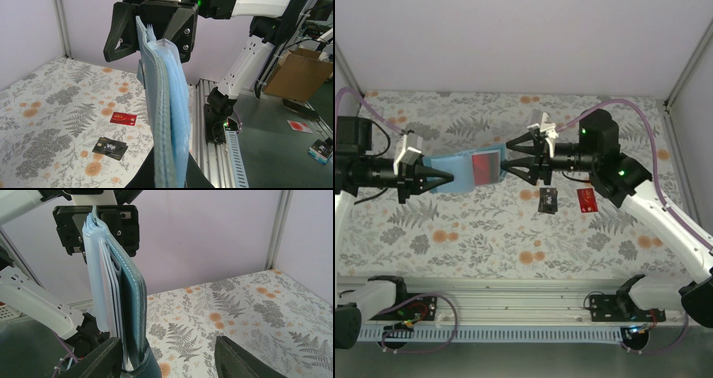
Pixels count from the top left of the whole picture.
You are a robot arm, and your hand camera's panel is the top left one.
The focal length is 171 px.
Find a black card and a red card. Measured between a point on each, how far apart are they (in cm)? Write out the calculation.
Black card: at (110, 148), depth ≈ 50.1 cm
Red card: at (123, 118), depth ≈ 60.0 cm
Gap in the image plane ≈ 7.3 cm
Depth gap = 60.0 - 50.1 = 9.9 cm
Total distance = √(gap in the image plane² + depth gap²) = √(7.3² + 9.9²) = 12.3 cm
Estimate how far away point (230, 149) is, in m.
0.57
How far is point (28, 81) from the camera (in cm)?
66.9
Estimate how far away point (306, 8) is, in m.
0.65
